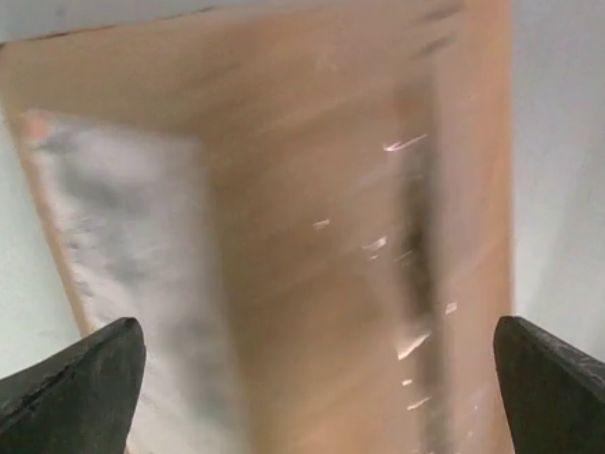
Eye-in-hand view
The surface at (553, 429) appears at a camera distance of four inches.
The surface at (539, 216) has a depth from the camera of sixteen inches.
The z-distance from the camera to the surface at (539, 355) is four inches.
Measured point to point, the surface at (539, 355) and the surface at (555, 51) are twelve inches apart.
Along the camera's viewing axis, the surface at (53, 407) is four inches out.
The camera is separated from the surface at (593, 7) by fifteen inches.
